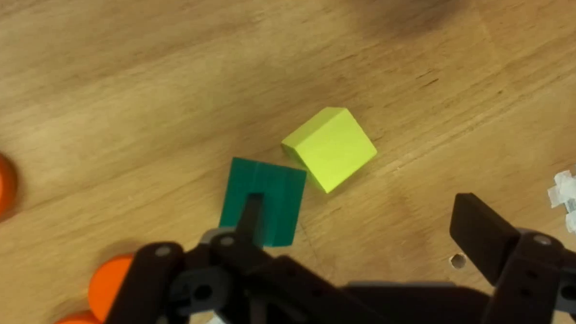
From the lens, the green block near 283,201 is about 0.162 metres away.
The vector from the green block near 283,201 to the yellow block near 336,150 has a length of 0.038 metres.
The spot at pixel 255,54 and the spot at pixel 69,282 are 0.155 metres apart.
The estimated depth of the yellow block near 336,150 from the camera is 0.175 metres.
The direct distance between the spot at pixel 99,185 and the spot at pixel 388,166 works out to 0.161 metres.
The direct distance between the spot at pixel 150,101 and the spot at pixel 248,33 works out to 0.065 metres.
The spot at pixel 248,33 is at a depth of 0.197 metres.
